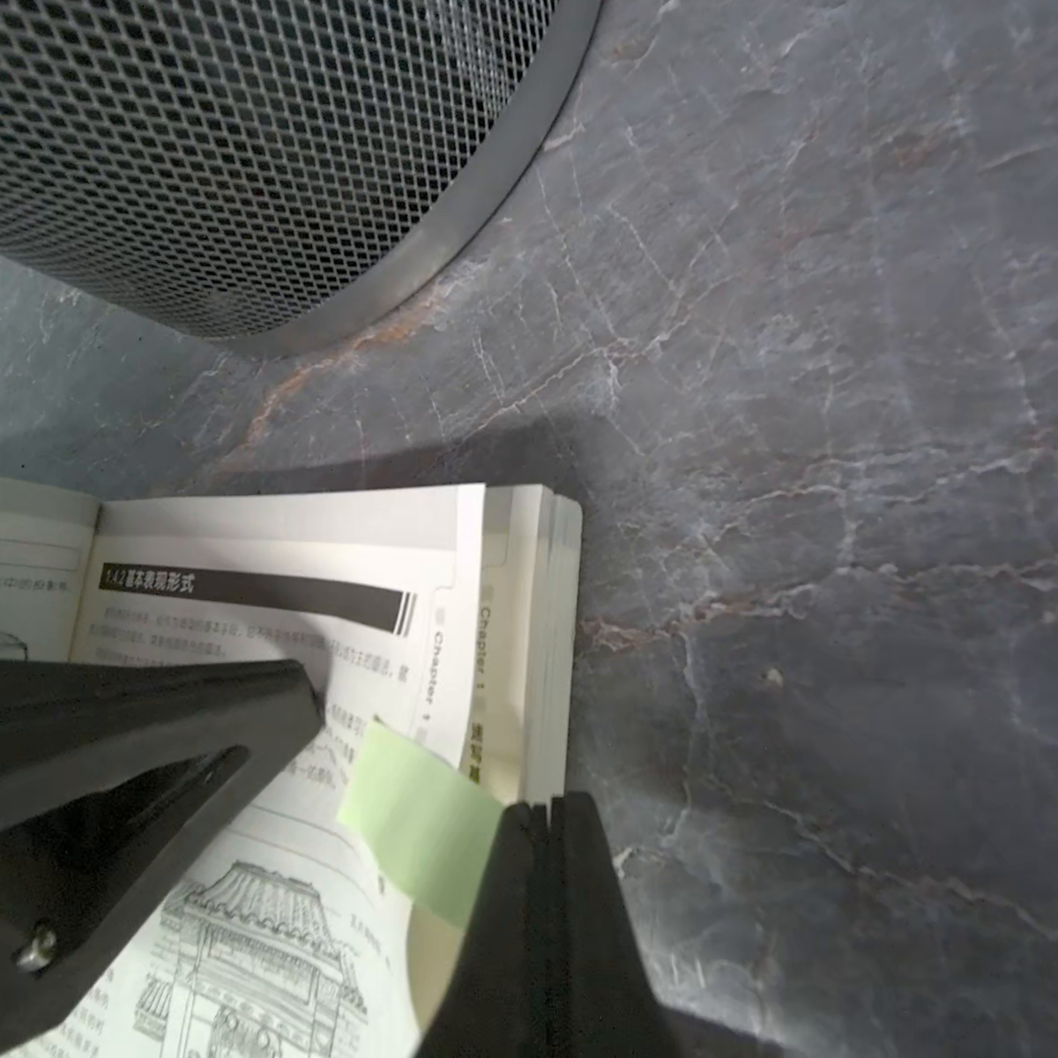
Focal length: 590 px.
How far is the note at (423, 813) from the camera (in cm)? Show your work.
Actual size ~ 2.6 cm
Endpoints: (386, 878), (451, 766)
Size in the image = sqrt((451 - 386)**2 + (878 - 766)**2) = 129 px
Depth = focal length * actual size / size in the image = 590 * 2.6 / 129 = 11.9 cm
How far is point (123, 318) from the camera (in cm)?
25.8
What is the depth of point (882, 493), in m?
0.12
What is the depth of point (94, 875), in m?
0.13
